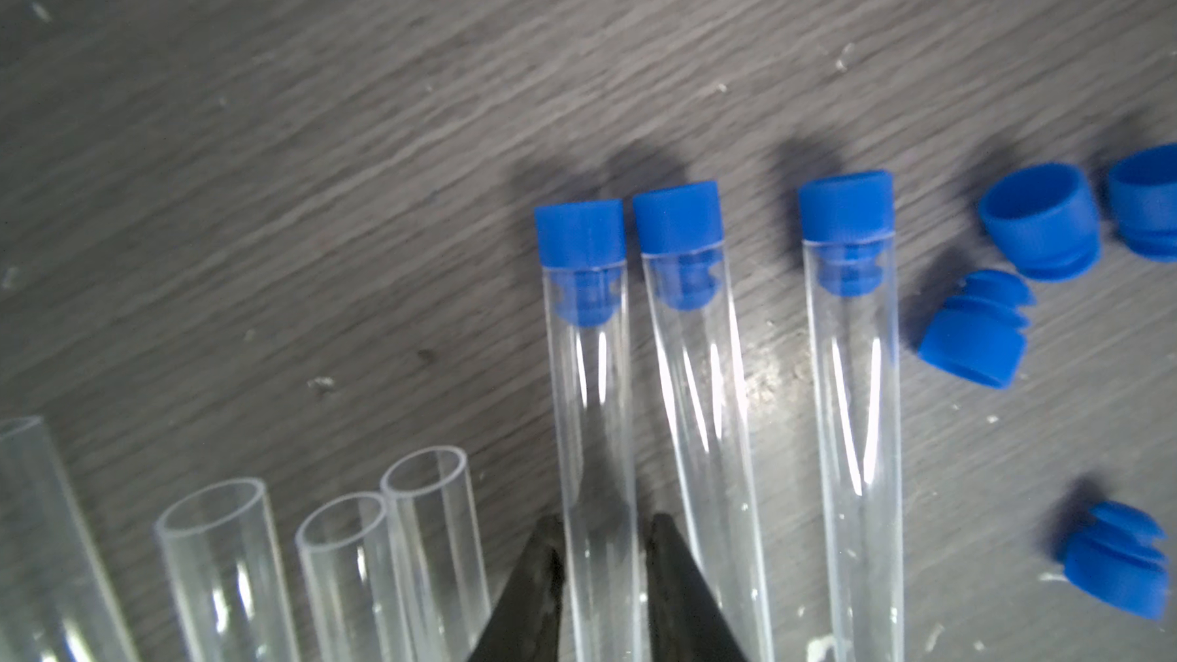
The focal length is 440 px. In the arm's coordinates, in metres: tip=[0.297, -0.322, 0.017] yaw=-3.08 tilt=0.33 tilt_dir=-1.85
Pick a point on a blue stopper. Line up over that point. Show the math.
Blue stopper: pixel (578, 234)
Where the gripper would land: (591, 545)
Offset right in the image: about -0.003 m
Offset up in the image: about 0.063 m
Image right, in the arm's axes = (cos(yaw), sin(yaw)) = (cos(-3.08), sin(-3.08)) = (-0.998, -0.062)
Image up, in the arm's axes = (-sin(yaw), cos(yaw)) = (0.062, -0.998)
Move = offset right * image right + offset up * image up = -0.003 * (-0.998, -0.062) + 0.063 * (0.062, -0.998) = (0.007, -0.063) m
Goal = tip + move = (0.297, -0.322) + (0.007, -0.063) = (0.304, -0.385) m
Length of the move = sqrt(0.007^2 + (-0.063)^2) = 0.063 m
Already lined up (within 0.02 m)? 0.063 >= 0.02, so no
